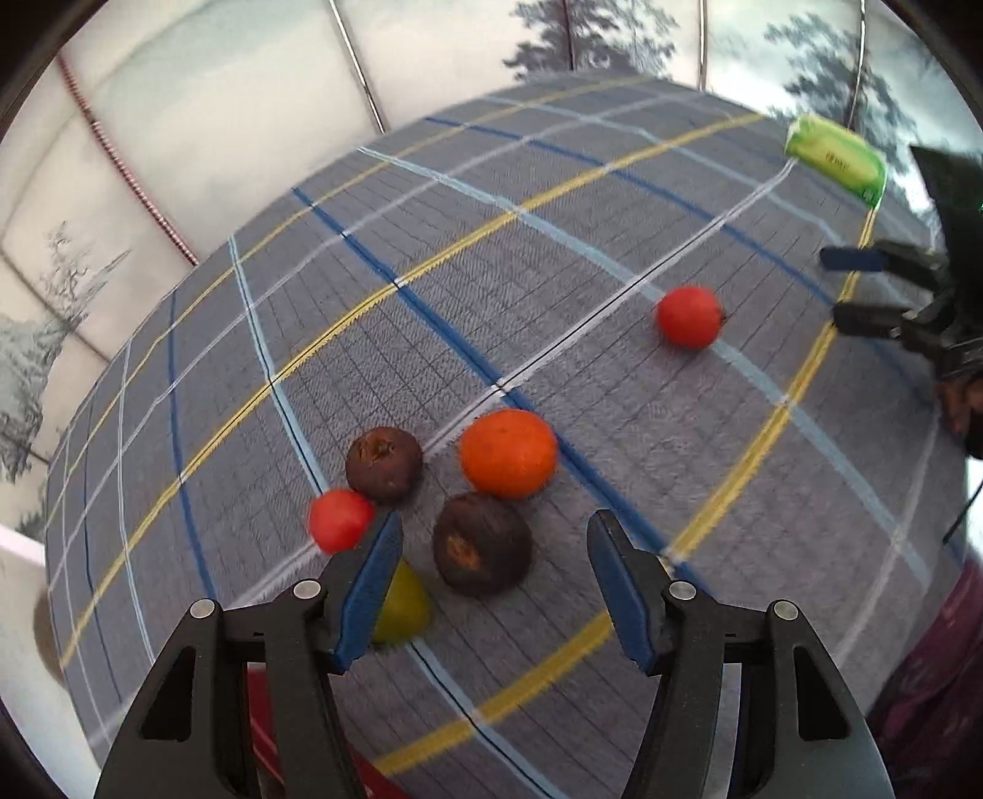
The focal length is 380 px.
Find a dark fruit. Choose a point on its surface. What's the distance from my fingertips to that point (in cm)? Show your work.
Where the fingertips would meet: pixel (492, 514), depth ≈ 13.1 cm
Dark fruit: pixel (483, 542), depth ≈ 12.7 cm
Forward = object depth - fingertip depth = 12.7 - 13.1 = -0.4 cm
Right of the fingertips ≈ -0.3 cm
Down from the fingertips ≈ 0.9 cm
Distance = √(forward² + right² + down²) = √((-0.4)² + (-0.3)² + 0.9²) = 1.0 cm
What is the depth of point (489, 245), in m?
0.23
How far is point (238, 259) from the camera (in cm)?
31.5
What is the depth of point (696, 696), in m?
0.04
